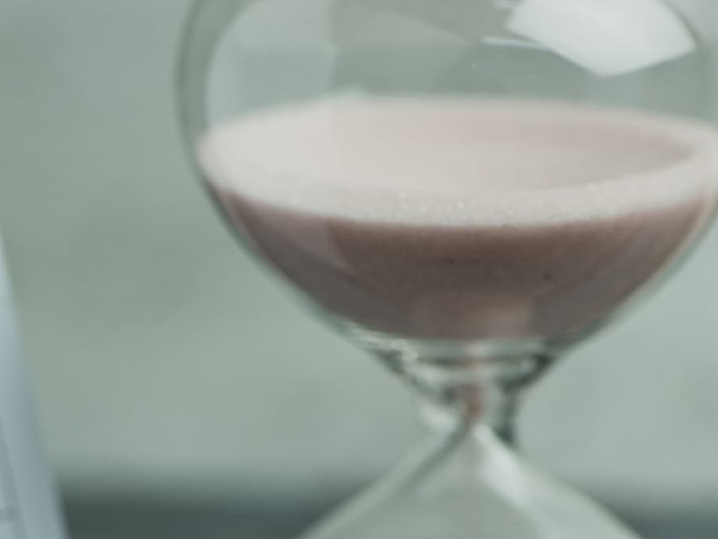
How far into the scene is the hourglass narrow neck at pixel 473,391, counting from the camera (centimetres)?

It's roughly 33 centimeters from the lens.

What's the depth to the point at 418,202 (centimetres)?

31 centimeters.

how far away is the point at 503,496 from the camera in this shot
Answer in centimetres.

34 centimeters or so.

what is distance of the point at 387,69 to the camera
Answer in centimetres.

Around 31 centimeters.

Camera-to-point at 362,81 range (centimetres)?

Around 31 centimeters.

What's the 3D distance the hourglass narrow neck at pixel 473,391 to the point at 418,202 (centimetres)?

Around 3 centimeters.

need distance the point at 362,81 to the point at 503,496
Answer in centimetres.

Around 5 centimeters.

